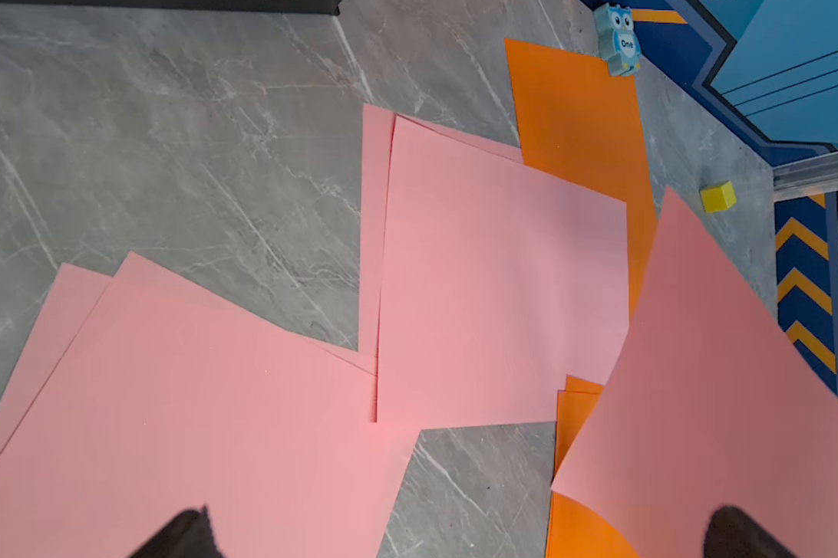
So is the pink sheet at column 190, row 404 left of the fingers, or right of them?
left
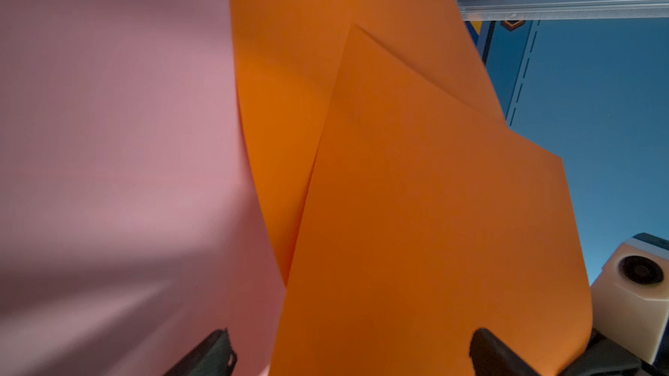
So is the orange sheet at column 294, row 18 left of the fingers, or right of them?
left
